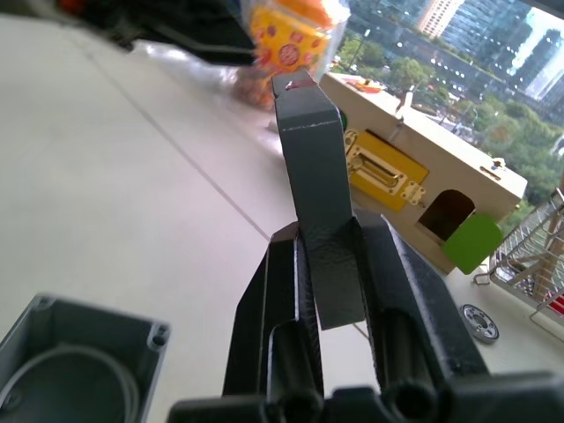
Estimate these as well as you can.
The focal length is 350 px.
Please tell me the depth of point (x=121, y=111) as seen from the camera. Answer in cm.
about 39.2 centimetres
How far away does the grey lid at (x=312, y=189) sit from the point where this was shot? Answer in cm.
about 9.0 centimetres
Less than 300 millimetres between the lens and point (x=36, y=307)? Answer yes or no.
yes
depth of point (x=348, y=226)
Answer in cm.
about 9.3 centimetres
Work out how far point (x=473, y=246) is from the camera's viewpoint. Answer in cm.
about 38.4 centimetres
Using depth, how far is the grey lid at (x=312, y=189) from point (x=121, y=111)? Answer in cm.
about 37.4 centimetres
